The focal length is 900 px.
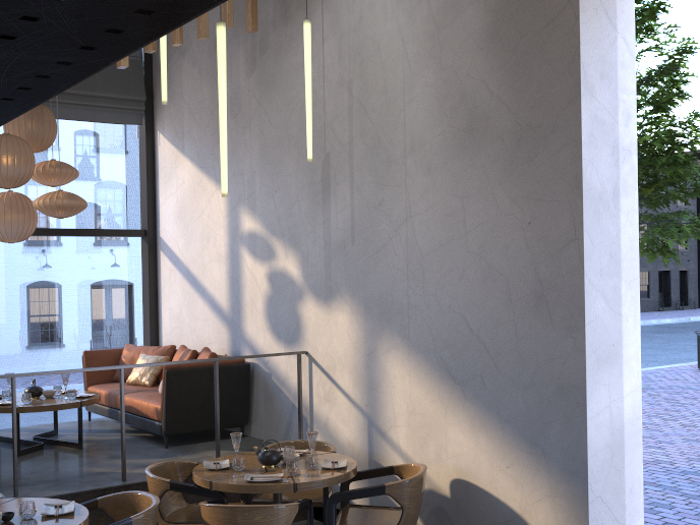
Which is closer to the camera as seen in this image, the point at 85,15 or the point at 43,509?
the point at 85,15

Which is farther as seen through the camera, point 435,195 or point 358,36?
point 358,36

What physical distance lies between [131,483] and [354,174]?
284cm

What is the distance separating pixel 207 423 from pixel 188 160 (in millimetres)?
2880

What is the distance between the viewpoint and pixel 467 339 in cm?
593

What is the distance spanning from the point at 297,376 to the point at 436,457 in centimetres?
176

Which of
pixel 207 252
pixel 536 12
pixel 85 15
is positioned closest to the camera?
pixel 85 15

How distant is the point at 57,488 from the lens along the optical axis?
650 cm

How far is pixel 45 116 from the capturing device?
8.35m

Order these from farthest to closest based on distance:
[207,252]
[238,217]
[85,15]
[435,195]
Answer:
[207,252] > [238,217] > [435,195] > [85,15]

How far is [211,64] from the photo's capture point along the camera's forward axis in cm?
900

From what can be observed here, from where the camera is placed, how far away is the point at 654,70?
15688 mm

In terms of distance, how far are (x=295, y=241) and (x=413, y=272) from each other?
5.33 ft

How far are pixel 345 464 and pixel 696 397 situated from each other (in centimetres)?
1000

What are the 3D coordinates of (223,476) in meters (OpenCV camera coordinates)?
(-0.81, 1.37, 5.78)

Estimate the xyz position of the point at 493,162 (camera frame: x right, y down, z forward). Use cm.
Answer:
(92, -64, 572)

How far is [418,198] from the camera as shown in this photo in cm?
634

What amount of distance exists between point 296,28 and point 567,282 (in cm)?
365

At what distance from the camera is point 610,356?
17.2 feet

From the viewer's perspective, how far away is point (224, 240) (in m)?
8.81

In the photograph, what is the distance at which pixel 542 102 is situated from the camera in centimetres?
537

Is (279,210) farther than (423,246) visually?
Yes

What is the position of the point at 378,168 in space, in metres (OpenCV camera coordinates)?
(0.22, -0.70, 6.73)
